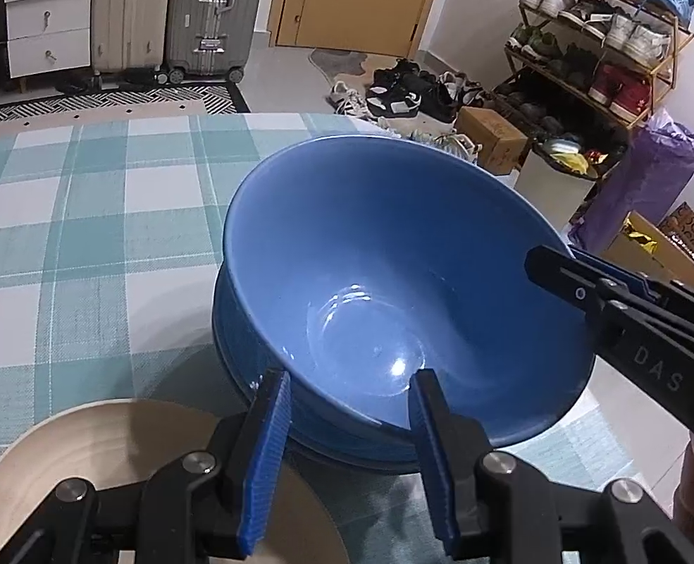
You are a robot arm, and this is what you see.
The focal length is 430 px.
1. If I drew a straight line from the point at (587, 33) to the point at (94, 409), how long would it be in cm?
197.7
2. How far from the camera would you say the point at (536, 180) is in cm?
147.5
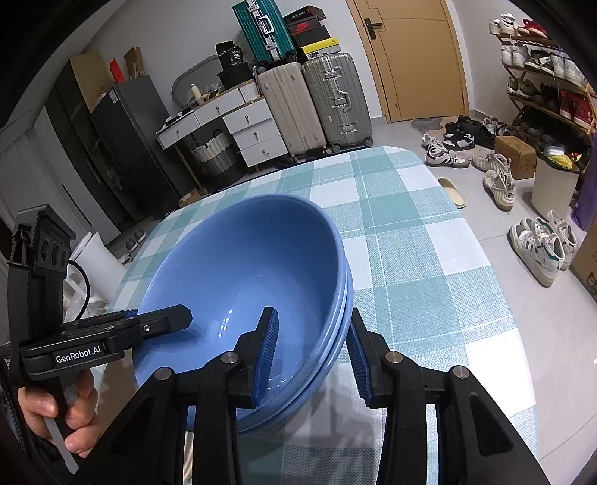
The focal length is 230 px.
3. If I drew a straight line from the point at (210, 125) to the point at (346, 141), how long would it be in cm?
125.3
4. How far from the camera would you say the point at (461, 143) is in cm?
119.9
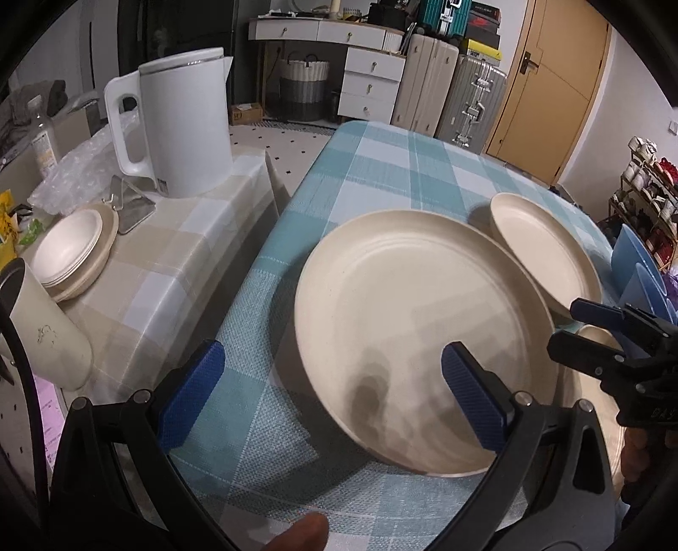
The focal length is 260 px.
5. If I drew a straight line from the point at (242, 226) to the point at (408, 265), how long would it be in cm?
35.3
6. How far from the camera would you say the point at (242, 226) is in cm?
47.4
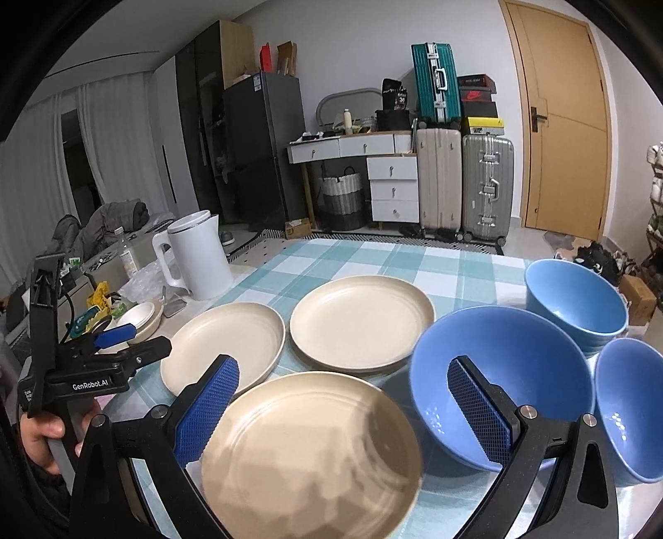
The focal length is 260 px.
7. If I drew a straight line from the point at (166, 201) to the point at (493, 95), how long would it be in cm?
419.4
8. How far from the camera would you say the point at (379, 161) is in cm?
173.4
